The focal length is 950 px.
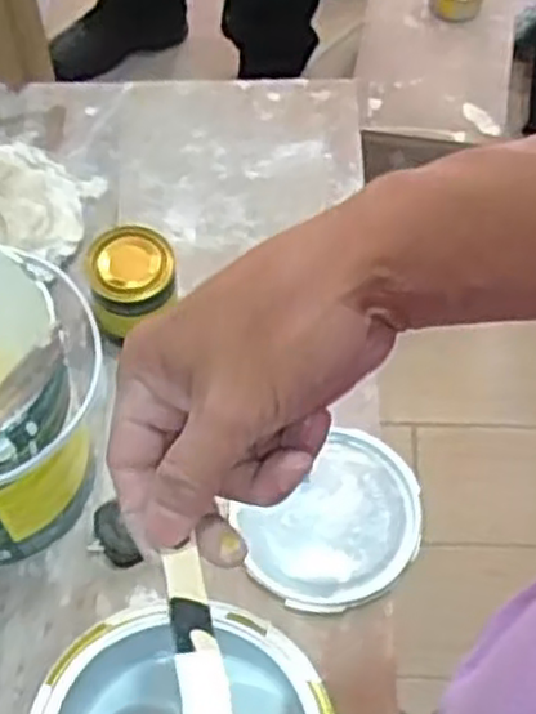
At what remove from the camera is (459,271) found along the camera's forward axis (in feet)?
1.179

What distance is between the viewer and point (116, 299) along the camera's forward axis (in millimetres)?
788

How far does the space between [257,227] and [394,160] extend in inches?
26.68

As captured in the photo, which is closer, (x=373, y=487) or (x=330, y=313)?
(x=330, y=313)

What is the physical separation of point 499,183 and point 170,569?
0.189 metres

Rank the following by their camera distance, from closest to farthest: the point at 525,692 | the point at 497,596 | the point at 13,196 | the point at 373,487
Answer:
the point at 525,692 → the point at 373,487 → the point at 13,196 → the point at 497,596

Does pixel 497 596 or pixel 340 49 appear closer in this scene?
pixel 497 596

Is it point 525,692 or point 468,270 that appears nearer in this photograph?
point 525,692

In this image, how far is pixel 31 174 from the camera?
3.054 ft

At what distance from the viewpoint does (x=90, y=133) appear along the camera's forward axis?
3.185 ft

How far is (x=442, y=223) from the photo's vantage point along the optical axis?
13.90 inches

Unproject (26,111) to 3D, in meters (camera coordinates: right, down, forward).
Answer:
(-0.238, -0.236, 0.979)

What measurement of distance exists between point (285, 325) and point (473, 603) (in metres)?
1.127

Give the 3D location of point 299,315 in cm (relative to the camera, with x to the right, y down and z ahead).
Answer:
(1.1, -1.4, 34.7)

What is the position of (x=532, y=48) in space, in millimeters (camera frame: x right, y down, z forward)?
(531, -607, 2050)

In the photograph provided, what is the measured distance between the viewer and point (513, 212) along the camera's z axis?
0.354 metres

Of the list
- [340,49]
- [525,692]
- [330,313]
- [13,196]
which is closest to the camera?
[525,692]

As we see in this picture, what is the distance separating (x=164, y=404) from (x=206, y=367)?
27 mm

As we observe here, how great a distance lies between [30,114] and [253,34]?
31.39 inches

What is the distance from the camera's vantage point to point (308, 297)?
34.7 centimetres

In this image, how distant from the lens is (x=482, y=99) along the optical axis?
5.165 ft

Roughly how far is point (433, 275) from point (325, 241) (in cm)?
4.2

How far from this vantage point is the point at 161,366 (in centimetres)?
36.7
